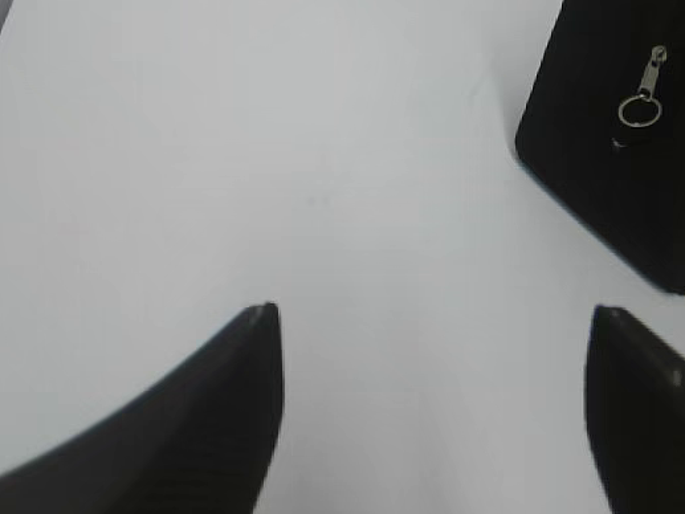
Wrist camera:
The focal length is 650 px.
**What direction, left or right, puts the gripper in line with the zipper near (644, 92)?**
right

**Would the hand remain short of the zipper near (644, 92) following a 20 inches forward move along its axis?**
no

